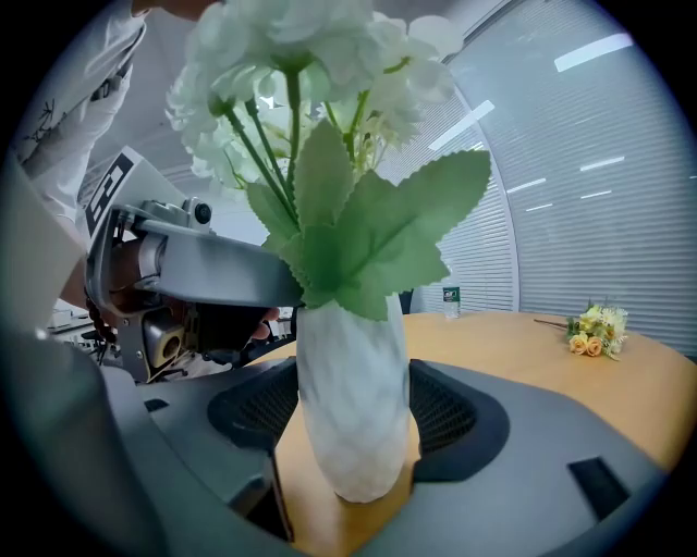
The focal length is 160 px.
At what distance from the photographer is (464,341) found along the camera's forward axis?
14.25 inches

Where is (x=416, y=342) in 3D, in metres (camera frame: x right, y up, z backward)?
(0.183, -0.179, -0.417)

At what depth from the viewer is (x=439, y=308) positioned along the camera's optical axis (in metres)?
1.072

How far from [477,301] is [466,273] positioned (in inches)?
6.95

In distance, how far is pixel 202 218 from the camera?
0.357 feet

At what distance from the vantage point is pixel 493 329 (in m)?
0.387

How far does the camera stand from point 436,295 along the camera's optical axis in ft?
3.582

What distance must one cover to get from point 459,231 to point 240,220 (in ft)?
9.871

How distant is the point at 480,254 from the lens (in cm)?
75.8

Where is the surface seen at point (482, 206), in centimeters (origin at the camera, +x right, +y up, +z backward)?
(71.4, 38.3, -70.2)

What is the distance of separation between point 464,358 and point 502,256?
68.3cm

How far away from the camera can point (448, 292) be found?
1.860 ft

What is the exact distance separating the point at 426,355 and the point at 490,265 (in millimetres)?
716

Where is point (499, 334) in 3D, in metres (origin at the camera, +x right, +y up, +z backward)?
(0.408, -0.157, -0.344)

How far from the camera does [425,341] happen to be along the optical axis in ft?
1.351

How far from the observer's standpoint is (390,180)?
1.473m

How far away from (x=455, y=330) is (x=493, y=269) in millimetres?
524
